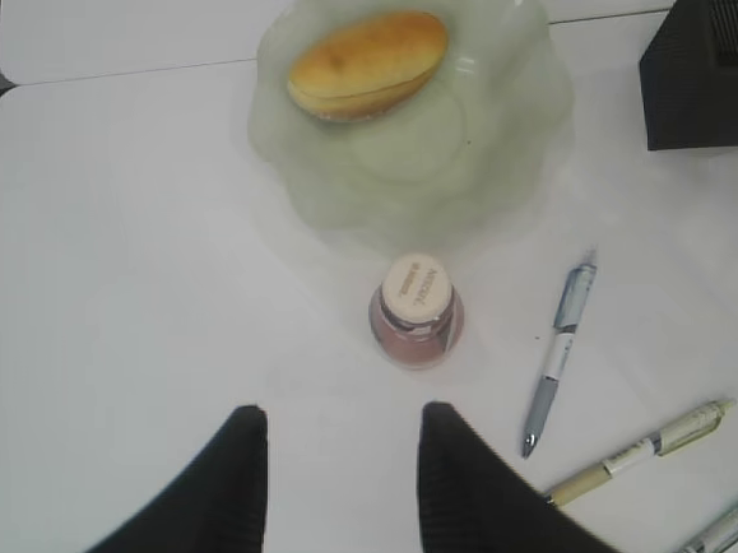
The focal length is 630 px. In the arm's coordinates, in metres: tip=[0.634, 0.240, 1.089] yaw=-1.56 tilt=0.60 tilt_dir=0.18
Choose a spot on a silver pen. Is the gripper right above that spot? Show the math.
Silver pen: pixel (719, 535)
Going straight down, the gripper lands at: (390, 432)
Offset right in the picture ≈ 0.200 m
Offset up in the picture ≈ -0.060 m
Picture right, in the arm's axes = (cos(yaw), sin(yaw)) = (cos(-1.56), sin(-1.56)) = (0.011, -1.000)
Picture up, in the arm's axes = (-sin(yaw), cos(yaw)) = (1.000, 0.011)
Move = offset right * picture right + offset up * picture up = 0.200 * (0.011, -1.000) + (-0.060) * (1.000, 0.011) = (-0.058, -0.201) m
Goal = tip + move = (0.634, 0.240) + (-0.058, -0.201) = (0.576, 0.039) m
Distance to move = sqrt((-0.058)^2 + (-0.201)^2) = 0.209 m
Lined up (within 0.02 m)? 0.209 >= 0.02, so no
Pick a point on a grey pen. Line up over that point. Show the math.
Grey pen: pixel (580, 279)
Going straight down, the gripper lands at: (390, 432)
Offset right in the picture ≈ 0.131 m
Offset up in the picture ≈ 0.103 m
Picture right, in the arm's axes = (cos(yaw), sin(yaw)) = (cos(-1.56), sin(-1.56)) = (0.011, -1.000)
Picture up, in the arm's axes = (-sin(yaw), cos(yaw)) = (1.000, 0.011)
Move = offset right * picture right + offset up * picture up = 0.131 * (0.011, -1.000) + 0.103 * (1.000, 0.011) = (0.104, -0.130) m
Goal = tip + move = (0.634, 0.240) + (0.104, -0.130) = (0.738, 0.110) m
Distance to move = sqrt(0.104^2 + (-0.130)^2) = 0.166 m
Lined up already (within 0.02 m)? 0.166 >= 0.02, so no
